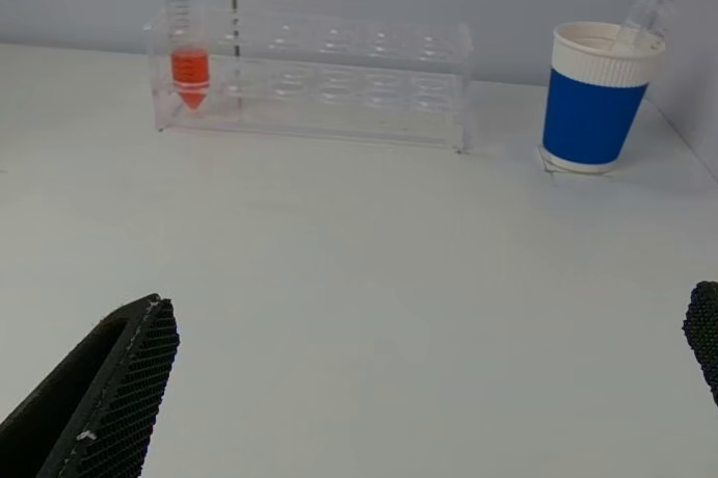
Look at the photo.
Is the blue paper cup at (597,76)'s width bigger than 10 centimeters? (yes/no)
no
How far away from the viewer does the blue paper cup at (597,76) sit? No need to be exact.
around 46 centimeters
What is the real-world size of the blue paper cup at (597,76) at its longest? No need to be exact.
around 11 centimeters
